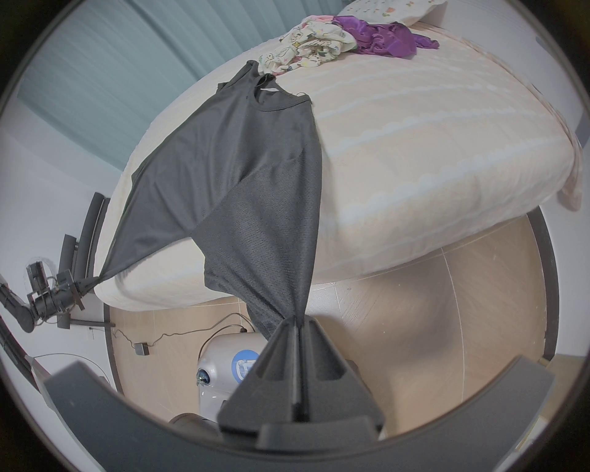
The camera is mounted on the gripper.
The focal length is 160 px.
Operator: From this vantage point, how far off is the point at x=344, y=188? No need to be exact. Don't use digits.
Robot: six inches
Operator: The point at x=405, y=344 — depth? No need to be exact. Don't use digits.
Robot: fifteen inches
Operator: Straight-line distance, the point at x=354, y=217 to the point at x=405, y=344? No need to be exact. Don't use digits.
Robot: twenty-one inches
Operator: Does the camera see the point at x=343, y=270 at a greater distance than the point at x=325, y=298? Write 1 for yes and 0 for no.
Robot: 0
